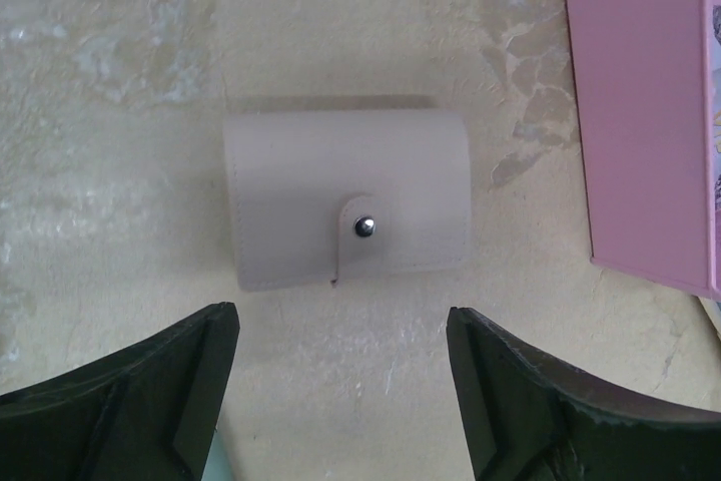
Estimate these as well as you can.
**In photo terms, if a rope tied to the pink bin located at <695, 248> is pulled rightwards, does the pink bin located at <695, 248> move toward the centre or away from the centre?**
Away from the centre.

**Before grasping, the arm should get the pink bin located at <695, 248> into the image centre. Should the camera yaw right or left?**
Right.

